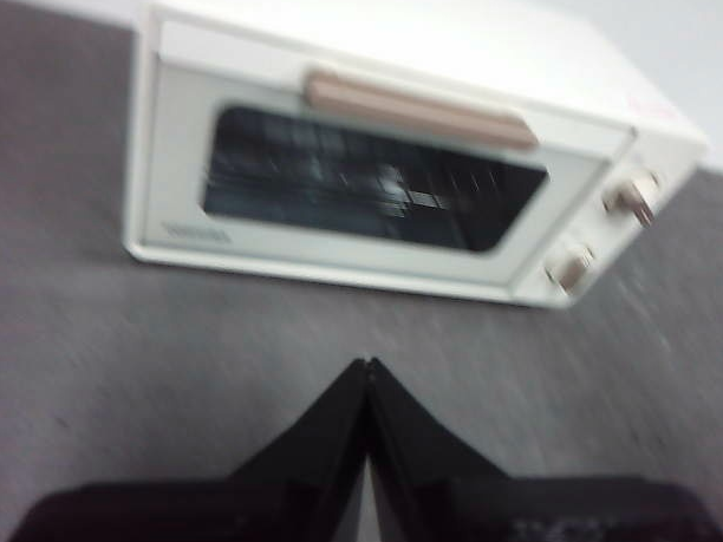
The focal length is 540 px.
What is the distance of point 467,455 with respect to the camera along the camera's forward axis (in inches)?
3.35

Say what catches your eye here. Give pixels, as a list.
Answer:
- oven (393, 160)

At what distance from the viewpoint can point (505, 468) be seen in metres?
0.38

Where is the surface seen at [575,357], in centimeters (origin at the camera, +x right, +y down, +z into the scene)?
(19.3, 7.8, 48.5)

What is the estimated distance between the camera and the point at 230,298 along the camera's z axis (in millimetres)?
405

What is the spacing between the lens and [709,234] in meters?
0.75

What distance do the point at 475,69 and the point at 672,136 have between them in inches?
5.66

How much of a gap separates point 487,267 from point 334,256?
126mm

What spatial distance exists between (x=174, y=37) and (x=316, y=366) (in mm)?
227

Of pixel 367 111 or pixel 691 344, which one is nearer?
pixel 367 111

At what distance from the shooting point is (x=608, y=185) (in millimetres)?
374

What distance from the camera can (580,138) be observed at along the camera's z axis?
13.55 inches

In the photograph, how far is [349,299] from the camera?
0.44 meters

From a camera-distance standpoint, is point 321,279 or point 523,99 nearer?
point 523,99

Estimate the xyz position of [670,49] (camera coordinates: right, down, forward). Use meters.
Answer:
(0.441, -0.317, 0.763)

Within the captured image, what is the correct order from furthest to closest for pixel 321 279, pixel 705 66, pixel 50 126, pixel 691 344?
1. pixel 705 66
2. pixel 691 344
3. pixel 50 126
4. pixel 321 279

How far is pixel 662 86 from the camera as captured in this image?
805 millimetres

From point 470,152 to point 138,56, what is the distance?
7.91 inches
